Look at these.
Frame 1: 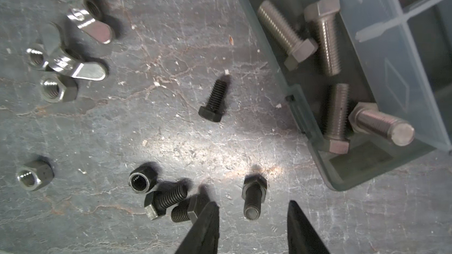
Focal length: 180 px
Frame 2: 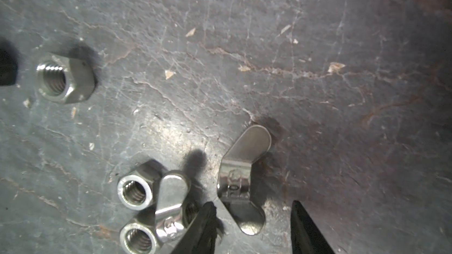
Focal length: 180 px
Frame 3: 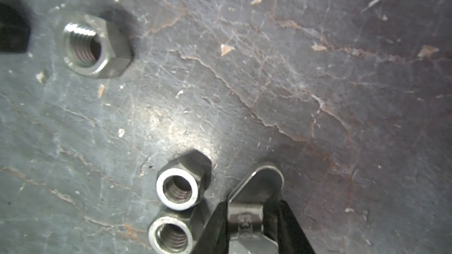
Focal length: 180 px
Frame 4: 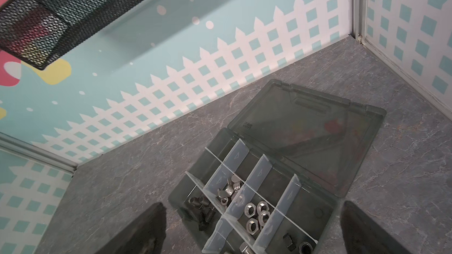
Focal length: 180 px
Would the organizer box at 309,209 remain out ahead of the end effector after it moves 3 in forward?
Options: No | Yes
Yes
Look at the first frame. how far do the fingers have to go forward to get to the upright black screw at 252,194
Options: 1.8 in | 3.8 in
1.8 in
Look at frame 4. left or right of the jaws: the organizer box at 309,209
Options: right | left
right
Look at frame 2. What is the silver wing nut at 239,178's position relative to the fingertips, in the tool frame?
left by 0.2 in / up by 0.6 in / forward by 0.4 in
